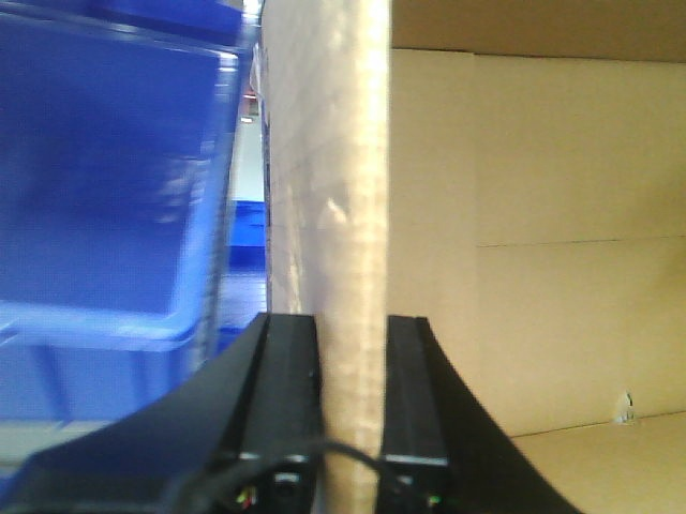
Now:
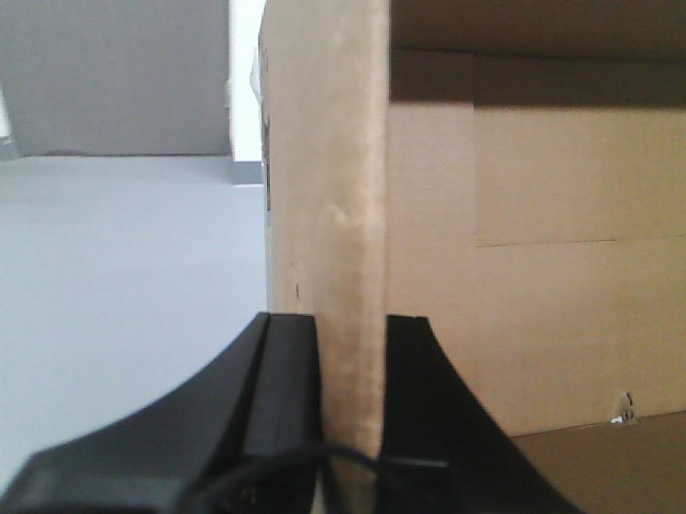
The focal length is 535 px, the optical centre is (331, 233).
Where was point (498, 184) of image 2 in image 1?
[497, 185]
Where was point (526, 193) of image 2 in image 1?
[525, 194]
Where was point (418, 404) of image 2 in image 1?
on the gripper
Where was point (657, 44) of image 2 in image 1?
[656, 46]
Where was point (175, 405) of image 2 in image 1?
on the gripper
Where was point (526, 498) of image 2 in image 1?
on the gripper
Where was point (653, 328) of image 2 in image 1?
[651, 329]
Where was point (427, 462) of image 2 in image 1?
on the gripper
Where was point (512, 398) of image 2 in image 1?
[511, 399]
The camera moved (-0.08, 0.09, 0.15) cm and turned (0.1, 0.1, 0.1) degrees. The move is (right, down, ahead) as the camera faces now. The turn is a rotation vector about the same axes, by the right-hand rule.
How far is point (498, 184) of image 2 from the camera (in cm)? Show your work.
In image 1: (497, 185)
Lens distortion: small
With the camera's turn undone = (497, 185) rotated by (-0.1, -0.1, -0.1) degrees = (496, 186)
Shift in x = 496 − 498 = -2 px, too small to triangulate
Depth by eye ≈ 35.8 cm
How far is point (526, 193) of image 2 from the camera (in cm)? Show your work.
In image 1: (525, 194)
Lens distortion: small
With the camera's turn undone = (525, 194) rotated by (-0.1, -0.1, -0.1) degrees = (524, 195)
Shift in x = 524 − 526 = -2 px, too small to triangulate
Depth by eye ≈ 36.3 cm
